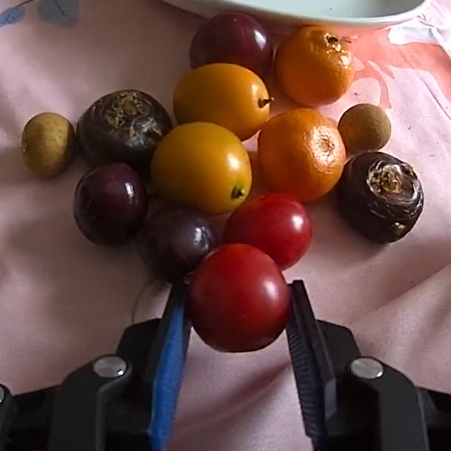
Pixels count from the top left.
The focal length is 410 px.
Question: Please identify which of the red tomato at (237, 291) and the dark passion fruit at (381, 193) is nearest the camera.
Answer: The red tomato.

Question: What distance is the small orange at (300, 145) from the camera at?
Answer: ~15.3 centimetres.

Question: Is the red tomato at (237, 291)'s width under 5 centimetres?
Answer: Yep.

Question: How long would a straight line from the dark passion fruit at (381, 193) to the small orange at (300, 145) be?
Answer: ~3.9 centimetres.

